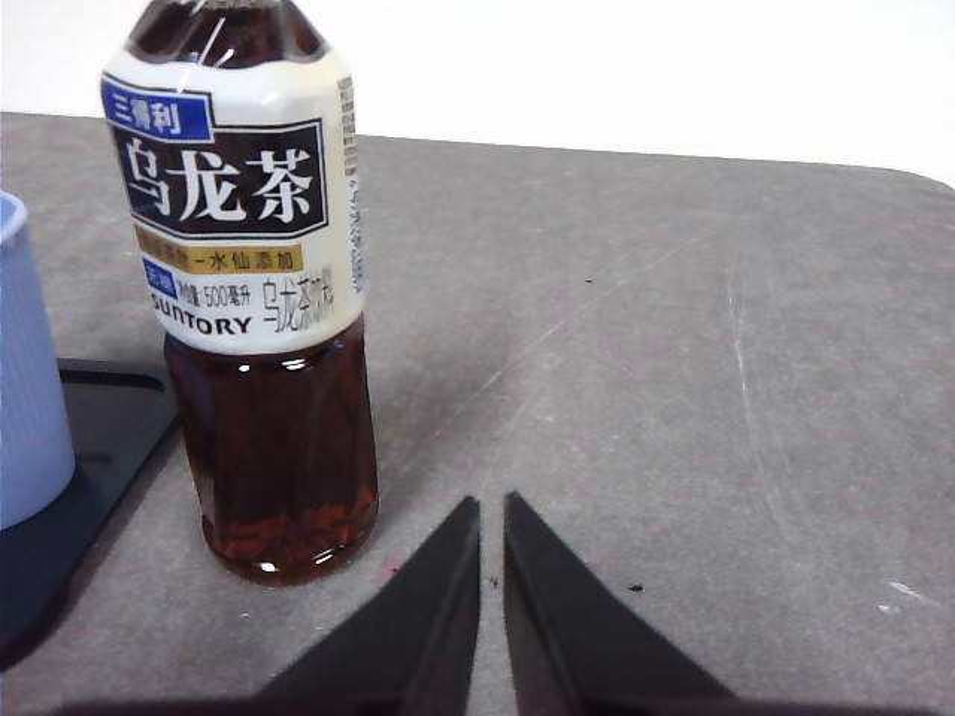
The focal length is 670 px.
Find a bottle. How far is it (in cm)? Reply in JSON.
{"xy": [230, 108], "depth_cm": 15.0}
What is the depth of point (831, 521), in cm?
28.4
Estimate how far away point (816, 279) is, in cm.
47.5
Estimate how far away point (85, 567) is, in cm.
24.2
